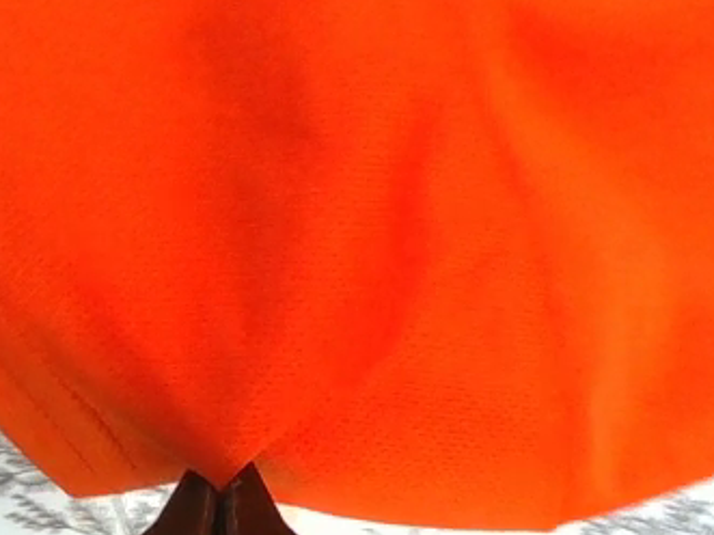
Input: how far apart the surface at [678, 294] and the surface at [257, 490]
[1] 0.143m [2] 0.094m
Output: 2
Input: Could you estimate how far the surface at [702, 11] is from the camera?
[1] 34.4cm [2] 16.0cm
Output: 2
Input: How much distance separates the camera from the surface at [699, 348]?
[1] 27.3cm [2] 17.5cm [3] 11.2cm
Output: 2
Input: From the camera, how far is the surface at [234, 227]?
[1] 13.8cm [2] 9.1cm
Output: 1
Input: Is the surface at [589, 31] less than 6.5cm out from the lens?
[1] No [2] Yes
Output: 1
